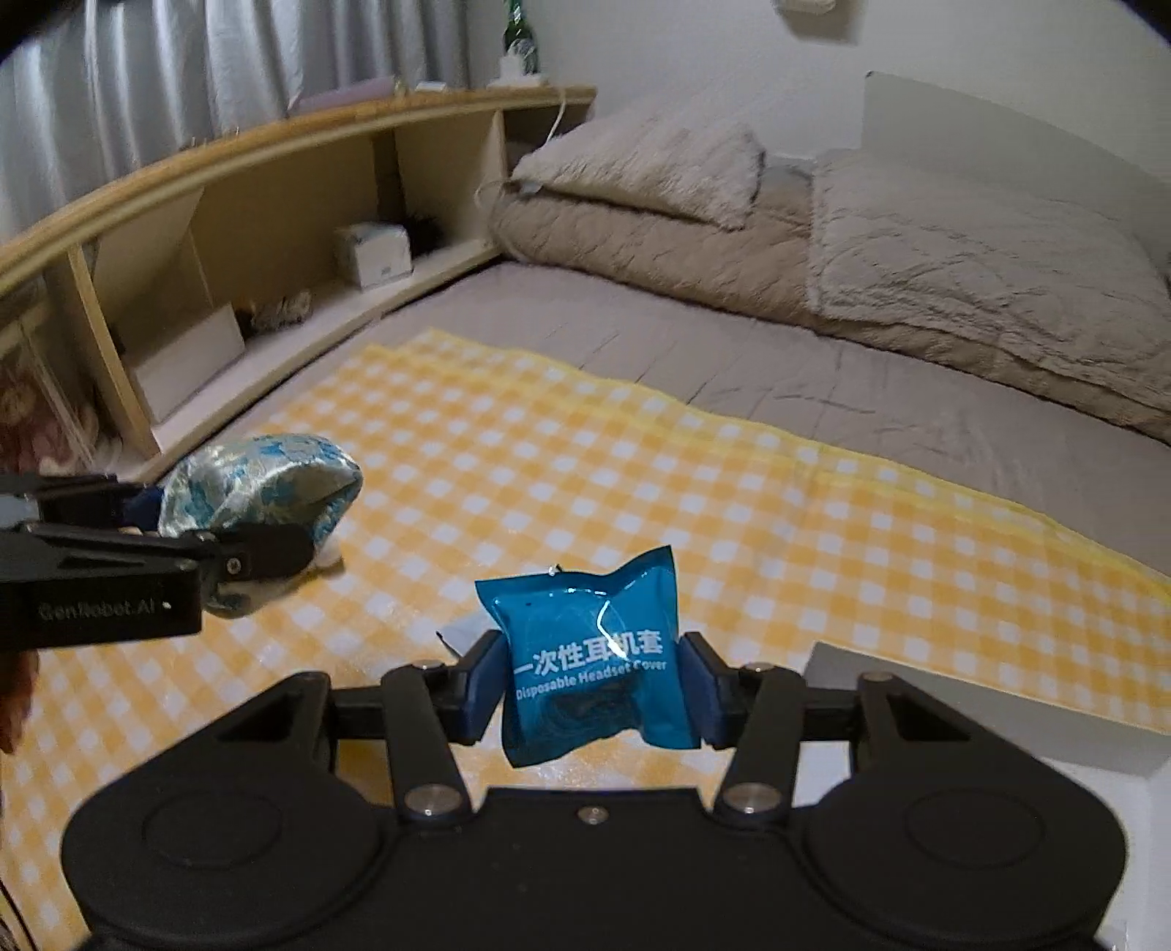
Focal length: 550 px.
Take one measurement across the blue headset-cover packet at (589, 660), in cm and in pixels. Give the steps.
Physical span ~ 4.5 cm
Opposite edges: (574, 572), (602, 737)
Span in pixels = sqrt((602 - 574)**2 + (737 - 572)**2) = 167 px
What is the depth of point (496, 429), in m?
0.515
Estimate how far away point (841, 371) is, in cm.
61.3
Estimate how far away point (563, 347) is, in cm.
63.8
